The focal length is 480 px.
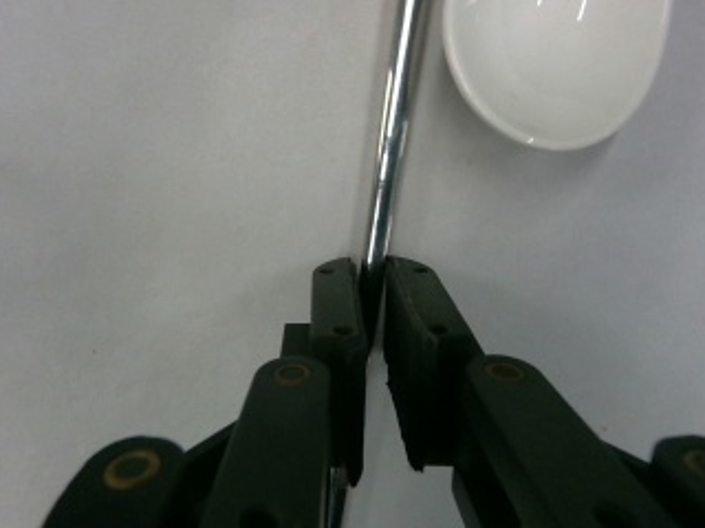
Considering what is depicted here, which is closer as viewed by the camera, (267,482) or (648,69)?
(267,482)

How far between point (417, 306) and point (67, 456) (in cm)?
9.6

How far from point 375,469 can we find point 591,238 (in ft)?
0.243

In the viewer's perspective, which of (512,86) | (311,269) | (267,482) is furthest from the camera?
(311,269)

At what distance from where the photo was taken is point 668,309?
4.46 inches

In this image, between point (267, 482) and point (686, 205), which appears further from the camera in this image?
point (686, 205)

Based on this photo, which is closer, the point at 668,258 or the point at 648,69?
the point at 648,69

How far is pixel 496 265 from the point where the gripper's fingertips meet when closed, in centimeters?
3.0

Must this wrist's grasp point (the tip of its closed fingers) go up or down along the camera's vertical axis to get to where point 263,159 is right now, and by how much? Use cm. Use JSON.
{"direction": "up", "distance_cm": 3.1}

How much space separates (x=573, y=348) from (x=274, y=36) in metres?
0.098

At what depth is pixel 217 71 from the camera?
0.101 meters

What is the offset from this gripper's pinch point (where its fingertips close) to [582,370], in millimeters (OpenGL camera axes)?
(50, -18, -1)

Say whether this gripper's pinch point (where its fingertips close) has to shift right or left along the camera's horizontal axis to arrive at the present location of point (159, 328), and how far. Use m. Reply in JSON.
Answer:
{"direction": "left", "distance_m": 0.049}

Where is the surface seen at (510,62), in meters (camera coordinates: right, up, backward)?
(0.029, 0.037, -0.088)

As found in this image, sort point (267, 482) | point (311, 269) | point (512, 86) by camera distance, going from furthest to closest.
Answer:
1. point (311, 269)
2. point (512, 86)
3. point (267, 482)

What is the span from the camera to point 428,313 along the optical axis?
77 millimetres

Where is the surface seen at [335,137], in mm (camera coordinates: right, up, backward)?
(-4, 28, -104)

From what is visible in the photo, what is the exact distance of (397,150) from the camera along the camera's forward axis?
105 millimetres

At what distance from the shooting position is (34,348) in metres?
0.108

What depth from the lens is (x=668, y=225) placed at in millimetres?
110

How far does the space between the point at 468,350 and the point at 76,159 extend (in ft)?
0.300

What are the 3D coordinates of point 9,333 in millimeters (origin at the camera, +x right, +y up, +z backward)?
(-80, -16, -108)

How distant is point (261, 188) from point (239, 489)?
7.1 cm

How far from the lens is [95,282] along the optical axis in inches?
4.21

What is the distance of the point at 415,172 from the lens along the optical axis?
106 mm

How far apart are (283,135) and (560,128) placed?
0.181 ft

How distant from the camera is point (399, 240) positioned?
108mm
